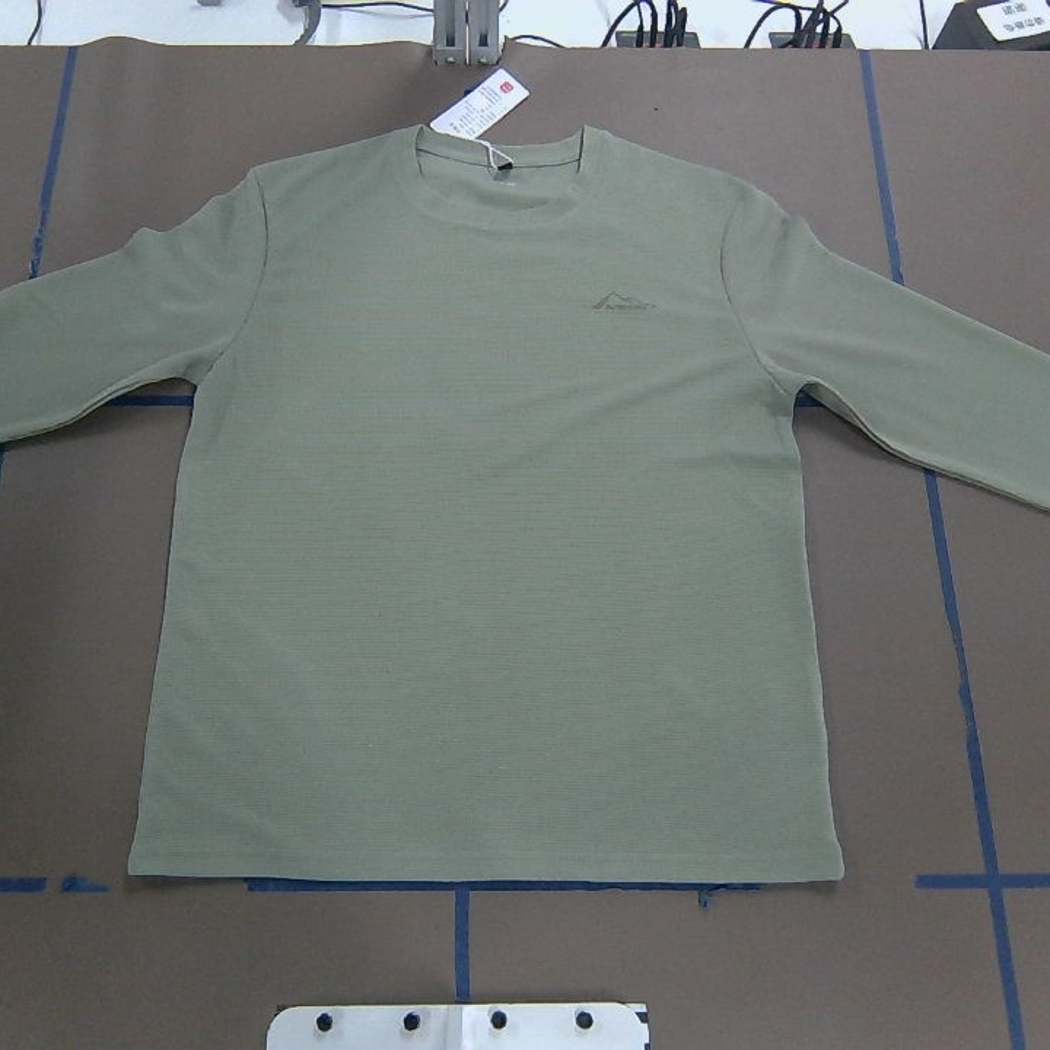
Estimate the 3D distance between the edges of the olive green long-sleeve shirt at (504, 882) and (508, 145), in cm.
67.1
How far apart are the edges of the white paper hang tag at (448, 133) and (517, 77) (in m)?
0.096
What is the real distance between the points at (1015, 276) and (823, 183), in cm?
19.8
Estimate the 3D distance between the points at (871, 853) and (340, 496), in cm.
50.4
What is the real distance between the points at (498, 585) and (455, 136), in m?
0.459
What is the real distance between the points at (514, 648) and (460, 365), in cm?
26.2
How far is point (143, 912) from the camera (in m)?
0.747
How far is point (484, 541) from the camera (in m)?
0.852
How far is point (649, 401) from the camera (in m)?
0.896
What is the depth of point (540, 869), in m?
0.756
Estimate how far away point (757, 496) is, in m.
0.866
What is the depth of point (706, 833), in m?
0.769
